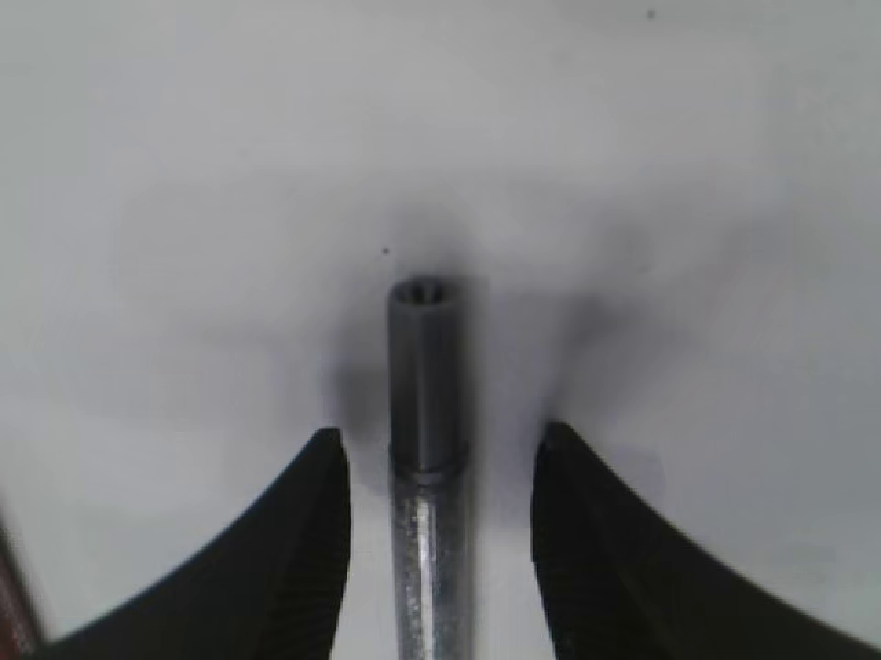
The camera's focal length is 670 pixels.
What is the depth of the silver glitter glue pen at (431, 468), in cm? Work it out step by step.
Real size: about 1.3 cm
Edge pixels: (392, 470), (466, 468)
Size in the image = sqrt((466 - 392)^2 + (470 - 468)^2) = 74 px
Depth = focal length * real size / size in the image = 670 * 1.3 / 74 = 11.8 cm
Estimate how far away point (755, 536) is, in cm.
12.3
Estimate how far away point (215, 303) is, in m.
0.120
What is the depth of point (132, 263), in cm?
11.9
